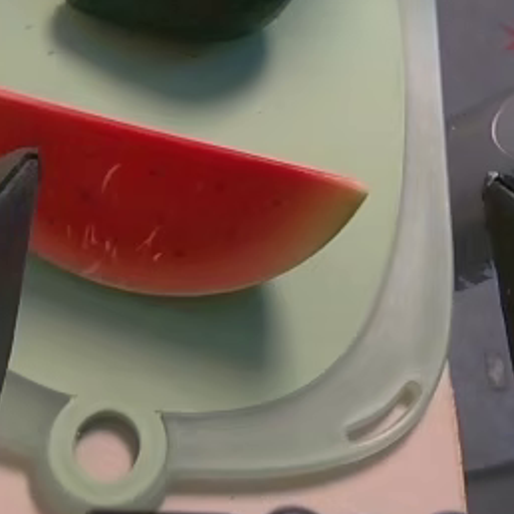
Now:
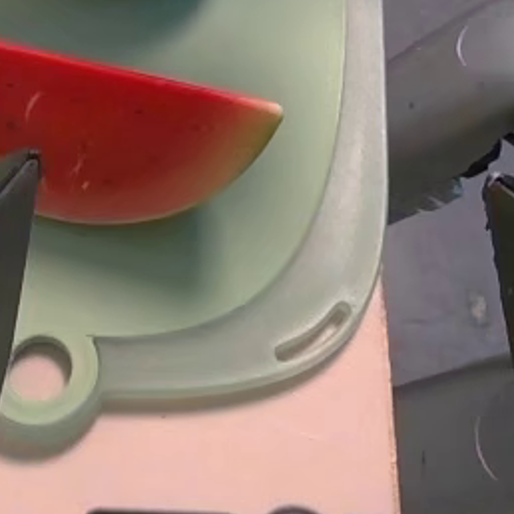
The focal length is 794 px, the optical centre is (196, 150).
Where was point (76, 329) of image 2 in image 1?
[144, 405]
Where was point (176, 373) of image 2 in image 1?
[245, 453]
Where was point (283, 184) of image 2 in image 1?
[349, 257]
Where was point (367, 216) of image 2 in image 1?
[434, 292]
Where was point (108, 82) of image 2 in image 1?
[192, 157]
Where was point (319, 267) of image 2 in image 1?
[388, 345]
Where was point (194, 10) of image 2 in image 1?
[253, 78]
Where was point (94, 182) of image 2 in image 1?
[169, 255]
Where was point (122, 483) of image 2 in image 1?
out of view
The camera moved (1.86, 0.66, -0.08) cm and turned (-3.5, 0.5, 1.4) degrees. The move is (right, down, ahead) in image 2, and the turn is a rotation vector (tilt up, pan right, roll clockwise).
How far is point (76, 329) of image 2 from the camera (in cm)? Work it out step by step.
Match in image 1: (144, 405)
Lens distortion: small
Corrected for the turn = (144, 405) rotated by (3.5, -0.5, -1.4) degrees = (144, 354)
Disparity in x = 144 - 76 = 68 px
Pixels from centre = 144 - 196 = -52 px
Depth = (focal length · move right - pixels from centre · move ahead) / disparity = (794 · 1.86 - (-52) · (-0.08)) / 68 = (1476.84 - 4.16) / 68 = 1472.68 / 68 = 21.7 cm
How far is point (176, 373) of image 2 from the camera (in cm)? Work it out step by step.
Match in image 1: (245, 453)
Lens distortion: small
Corrected for the turn = (245, 453) rotated by (3.5, -0.5, -1.4) degrees = (244, 397)
Disparity in x = 244 - 176 = 68 px
Pixels from centre = 244 - 196 = 48 px
Depth = (focal length · move right - pixels from centre · move ahead) / disparity = (794 · 1.86 - 48 · (-0.08)) / 68 = (1476.84 - (-3.84)) / 68 = 1480.68 / 68 = 21.8 cm
